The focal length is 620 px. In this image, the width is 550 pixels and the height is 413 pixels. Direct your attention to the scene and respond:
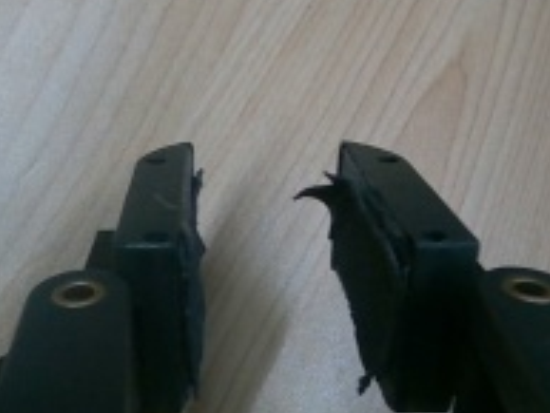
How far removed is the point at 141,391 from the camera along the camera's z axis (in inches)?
3.09

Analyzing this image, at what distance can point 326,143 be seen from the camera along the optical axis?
0.135 meters

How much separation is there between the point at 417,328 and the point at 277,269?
45 mm

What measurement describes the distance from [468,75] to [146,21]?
0.257 feet

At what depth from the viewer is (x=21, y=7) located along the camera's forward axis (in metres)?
0.127

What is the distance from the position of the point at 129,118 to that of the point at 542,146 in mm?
97

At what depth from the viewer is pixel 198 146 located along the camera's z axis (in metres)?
0.127

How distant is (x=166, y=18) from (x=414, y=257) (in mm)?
87

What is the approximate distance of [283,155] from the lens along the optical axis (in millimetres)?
131

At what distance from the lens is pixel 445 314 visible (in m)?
0.080

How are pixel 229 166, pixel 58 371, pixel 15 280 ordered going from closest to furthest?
pixel 58 371 < pixel 15 280 < pixel 229 166

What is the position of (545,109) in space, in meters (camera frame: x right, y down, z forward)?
(0.066, -0.024, 0.157)

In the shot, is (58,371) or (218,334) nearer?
(58,371)

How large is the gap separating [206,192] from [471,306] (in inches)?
2.40

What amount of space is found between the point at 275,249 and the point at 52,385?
6.8cm

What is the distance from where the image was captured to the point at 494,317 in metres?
0.071

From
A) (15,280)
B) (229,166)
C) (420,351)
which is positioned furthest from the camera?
(229,166)

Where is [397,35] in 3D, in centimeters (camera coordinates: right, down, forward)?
(2.9, -4.2, 15.3)

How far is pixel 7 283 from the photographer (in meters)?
0.106

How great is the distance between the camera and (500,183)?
14.5 cm

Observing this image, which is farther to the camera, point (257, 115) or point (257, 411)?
point (257, 115)

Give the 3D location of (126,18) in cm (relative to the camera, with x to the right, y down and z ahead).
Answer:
(-3.3, -4.1, 13.3)

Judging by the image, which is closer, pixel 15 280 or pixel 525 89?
pixel 15 280
